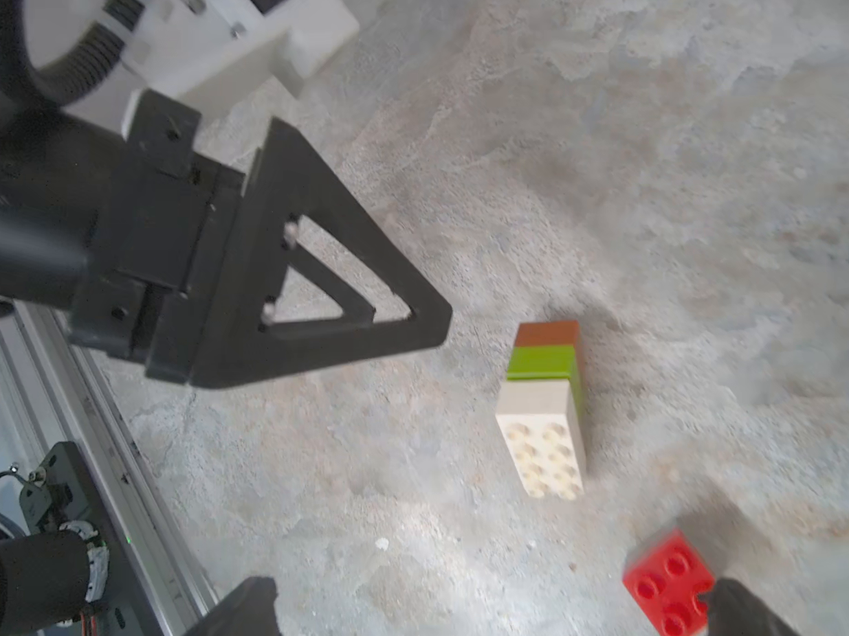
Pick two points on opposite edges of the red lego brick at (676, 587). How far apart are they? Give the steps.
Real size ≈ 3.2 cm
Opposite edges: (644, 612), (706, 566)
Size in pixels = √((706 − 644)² + (612 − 566)²) = 77 px
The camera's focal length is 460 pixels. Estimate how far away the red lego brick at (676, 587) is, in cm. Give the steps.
Depth = focal length × real size ÷ size in pixels = 460 × 3.2 ÷ 77 = 19.1 cm
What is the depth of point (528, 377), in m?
0.220
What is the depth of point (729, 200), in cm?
24.7
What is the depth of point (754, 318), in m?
0.235
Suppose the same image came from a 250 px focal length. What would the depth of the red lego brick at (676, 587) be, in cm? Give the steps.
Depth = focal length × real size ÷ size in pixels = 250 × 3.2 ÷ 77 = 10.4 cm
